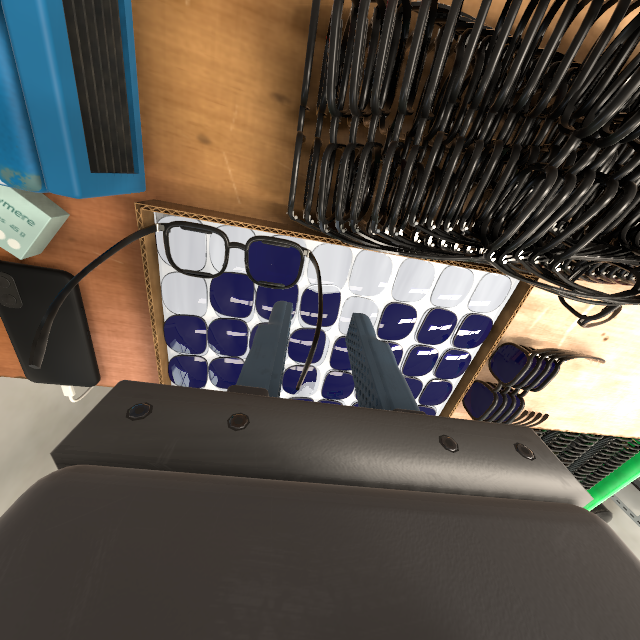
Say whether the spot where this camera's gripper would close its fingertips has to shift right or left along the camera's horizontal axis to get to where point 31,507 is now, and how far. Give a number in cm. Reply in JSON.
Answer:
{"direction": "left", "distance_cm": 4.2}

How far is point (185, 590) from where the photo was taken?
0.03 metres

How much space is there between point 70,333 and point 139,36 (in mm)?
281

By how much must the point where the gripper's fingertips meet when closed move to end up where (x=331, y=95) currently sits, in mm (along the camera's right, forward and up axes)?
(7, 5, 141)

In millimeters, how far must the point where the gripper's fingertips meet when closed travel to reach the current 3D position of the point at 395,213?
110

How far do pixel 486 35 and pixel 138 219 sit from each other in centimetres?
29.0

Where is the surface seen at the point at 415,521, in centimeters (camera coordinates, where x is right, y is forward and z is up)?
(1.7, 4.5, -3.5)

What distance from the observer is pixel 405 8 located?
0.15m

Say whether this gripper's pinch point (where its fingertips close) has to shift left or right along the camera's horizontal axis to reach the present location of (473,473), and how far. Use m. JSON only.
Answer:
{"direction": "right", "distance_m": 0.034}

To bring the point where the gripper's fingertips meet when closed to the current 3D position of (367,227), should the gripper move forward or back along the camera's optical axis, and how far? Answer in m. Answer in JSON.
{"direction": "forward", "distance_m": 0.071}

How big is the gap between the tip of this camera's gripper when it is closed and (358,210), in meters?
0.11

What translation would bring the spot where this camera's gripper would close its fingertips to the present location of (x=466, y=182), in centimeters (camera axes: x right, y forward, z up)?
(10.6, 3.1, 10.1)

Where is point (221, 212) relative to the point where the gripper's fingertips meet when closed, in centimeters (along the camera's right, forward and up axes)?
(-9.5, 9.0, 10.4)

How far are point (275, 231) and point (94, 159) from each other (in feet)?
0.41

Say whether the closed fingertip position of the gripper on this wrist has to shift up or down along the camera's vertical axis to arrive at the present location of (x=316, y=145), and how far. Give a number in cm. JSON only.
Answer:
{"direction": "up", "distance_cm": 13.1}

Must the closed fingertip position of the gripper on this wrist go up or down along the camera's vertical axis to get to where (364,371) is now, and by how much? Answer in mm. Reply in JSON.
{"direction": "down", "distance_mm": 21}

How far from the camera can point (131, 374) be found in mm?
327

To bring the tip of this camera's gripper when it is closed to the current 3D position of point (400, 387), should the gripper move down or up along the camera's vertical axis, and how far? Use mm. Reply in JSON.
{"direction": "down", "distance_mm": 25}

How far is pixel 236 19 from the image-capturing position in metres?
0.18

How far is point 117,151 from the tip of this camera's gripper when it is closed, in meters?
0.18
